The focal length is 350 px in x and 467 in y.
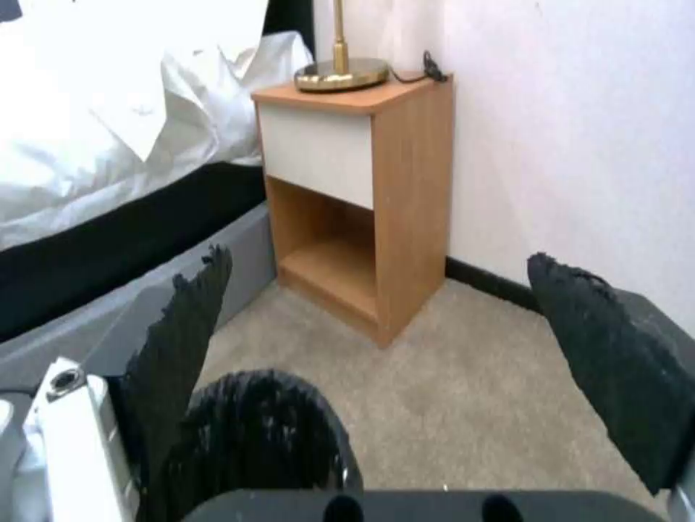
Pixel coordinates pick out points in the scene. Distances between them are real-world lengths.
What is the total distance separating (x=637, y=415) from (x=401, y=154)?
0.729 metres

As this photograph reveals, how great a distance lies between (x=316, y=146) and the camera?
808 mm

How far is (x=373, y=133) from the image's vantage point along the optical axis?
2.291 ft

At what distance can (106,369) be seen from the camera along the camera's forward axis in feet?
0.235

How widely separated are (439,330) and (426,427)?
24.5 centimetres

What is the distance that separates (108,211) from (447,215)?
2.706ft

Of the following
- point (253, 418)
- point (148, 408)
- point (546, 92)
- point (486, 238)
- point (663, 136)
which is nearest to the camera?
point (148, 408)

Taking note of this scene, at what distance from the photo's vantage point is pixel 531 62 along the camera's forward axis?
2.551ft

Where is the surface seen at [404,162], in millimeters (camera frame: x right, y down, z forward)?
(124, -169, 795)

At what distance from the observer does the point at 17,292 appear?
2.209 feet

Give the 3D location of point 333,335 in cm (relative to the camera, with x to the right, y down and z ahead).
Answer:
(-4.1, 14.1, 93.1)

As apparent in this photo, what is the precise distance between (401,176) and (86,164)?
2.092ft

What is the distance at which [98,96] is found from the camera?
678 millimetres

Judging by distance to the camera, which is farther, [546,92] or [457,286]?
[457,286]

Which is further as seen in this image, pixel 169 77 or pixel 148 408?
pixel 169 77

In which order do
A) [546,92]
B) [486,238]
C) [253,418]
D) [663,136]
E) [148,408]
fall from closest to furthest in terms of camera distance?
[148,408], [253,418], [663,136], [546,92], [486,238]

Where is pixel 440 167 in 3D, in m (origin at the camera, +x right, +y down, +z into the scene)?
(0.237, -0.188, 0.921)

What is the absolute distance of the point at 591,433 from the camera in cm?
66.7

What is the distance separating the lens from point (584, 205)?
78.4 centimetres

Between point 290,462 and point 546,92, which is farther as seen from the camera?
point 546,92

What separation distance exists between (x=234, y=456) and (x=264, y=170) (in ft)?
2.105

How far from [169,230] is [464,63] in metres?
0.785

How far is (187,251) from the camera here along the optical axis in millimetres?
898
